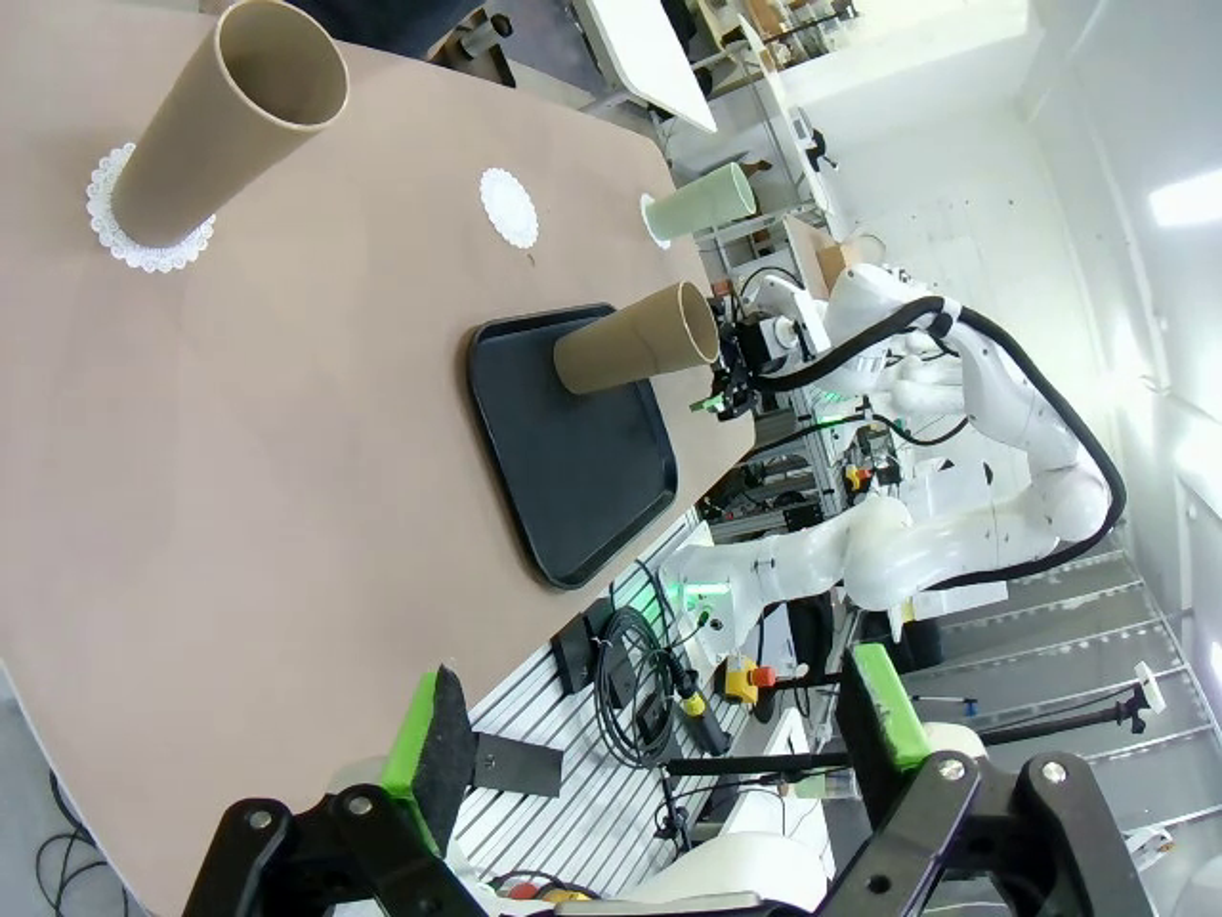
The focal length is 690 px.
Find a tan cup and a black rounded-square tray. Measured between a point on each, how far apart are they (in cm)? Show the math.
Tan cup: pixel (281, 65), depth ≈ 31.3 cm
Black rounded-square tray: pixel (587, 469), depth ≈ 73.5 cm
Difference across the image ≈ 28.0 cm
Depth difference = 73.5 - 31.3 = 42.2 cm
Distance = √(difference across the image² + depth difference²) = √(28.0² + 42.2²) = 50.6 cm
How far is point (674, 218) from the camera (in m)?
1.037
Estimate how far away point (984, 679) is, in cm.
386.3
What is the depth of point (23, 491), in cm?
26.8
